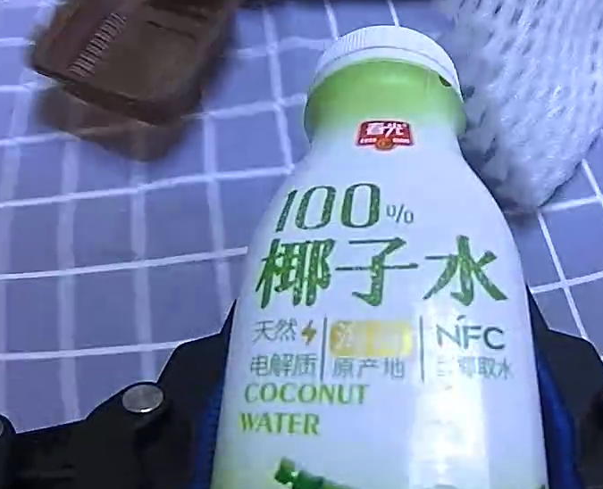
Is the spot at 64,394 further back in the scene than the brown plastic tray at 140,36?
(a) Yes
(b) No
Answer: (b)
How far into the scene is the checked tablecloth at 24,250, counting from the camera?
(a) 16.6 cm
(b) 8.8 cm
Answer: (a)
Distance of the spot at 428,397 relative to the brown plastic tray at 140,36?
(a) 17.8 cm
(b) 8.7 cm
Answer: (a)
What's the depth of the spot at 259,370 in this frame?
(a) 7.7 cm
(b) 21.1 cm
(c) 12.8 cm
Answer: (a)
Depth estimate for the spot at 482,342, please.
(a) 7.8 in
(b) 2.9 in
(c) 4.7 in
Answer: (b)
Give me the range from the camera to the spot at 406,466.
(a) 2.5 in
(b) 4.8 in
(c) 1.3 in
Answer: (a)
